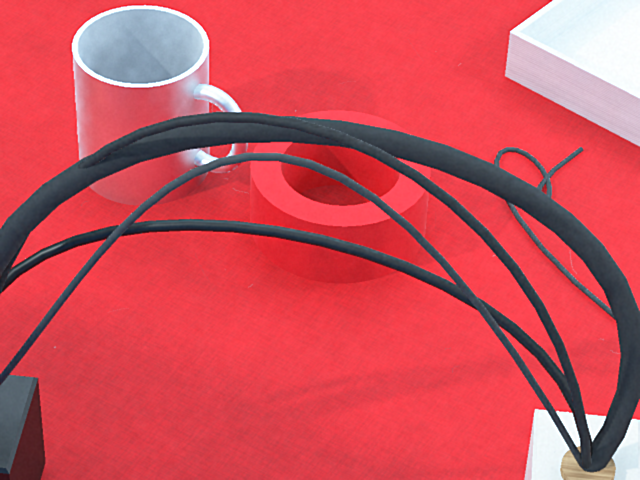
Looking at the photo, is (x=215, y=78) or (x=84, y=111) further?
(x=215, y=78)

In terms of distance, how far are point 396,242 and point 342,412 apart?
0.130m

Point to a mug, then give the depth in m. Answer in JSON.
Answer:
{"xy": [131, 107], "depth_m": 1.265}

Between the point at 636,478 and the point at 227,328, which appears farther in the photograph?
the point at 227,328

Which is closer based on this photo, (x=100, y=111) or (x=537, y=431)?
(x=537, y=431)

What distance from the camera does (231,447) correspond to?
1166 mm

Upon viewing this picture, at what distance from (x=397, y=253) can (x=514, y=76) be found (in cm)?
21.9

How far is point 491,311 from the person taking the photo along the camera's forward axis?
40.12 inches

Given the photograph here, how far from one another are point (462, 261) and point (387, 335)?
0.277 feet

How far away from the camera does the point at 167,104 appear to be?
1269mm

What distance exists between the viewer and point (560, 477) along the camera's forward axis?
105.0 cm

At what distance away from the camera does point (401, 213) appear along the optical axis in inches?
49.21

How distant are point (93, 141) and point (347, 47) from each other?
23.9 cm

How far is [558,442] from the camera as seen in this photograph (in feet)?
3.506

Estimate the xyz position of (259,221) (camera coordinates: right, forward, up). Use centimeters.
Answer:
(-3.8, 127.7, 1.2)

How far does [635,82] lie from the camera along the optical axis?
4.689ft

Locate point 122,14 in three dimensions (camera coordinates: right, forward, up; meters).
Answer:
(-0.128, 1.316, 0.146)

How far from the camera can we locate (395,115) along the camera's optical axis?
4.586 feet
